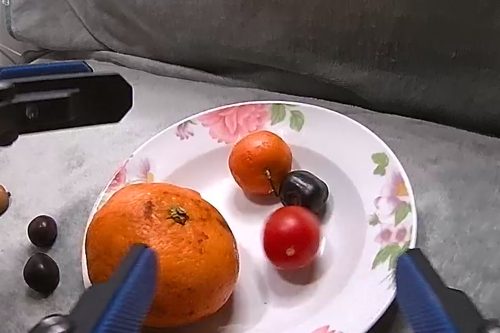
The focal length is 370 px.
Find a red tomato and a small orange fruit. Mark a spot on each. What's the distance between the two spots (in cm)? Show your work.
Red tomato: pixel (292, 231), depth ≈ 17.1 cm
Small orange fruit: pixel (259, 160), depth ≈ 20.9 cm
Difference in the image plane ≈ 3.6 cm
Depth difference = 20.9 − 17.1 = 3.8 cm
Distance = √(difference in the image plane² + depth difference²) = √(3.6² + 3.8²) = 5.2 cm
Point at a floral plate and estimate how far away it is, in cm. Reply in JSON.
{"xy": [279, 326], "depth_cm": 15.5}
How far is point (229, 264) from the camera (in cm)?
15.1
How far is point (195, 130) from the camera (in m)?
0.245
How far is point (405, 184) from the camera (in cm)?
17.9
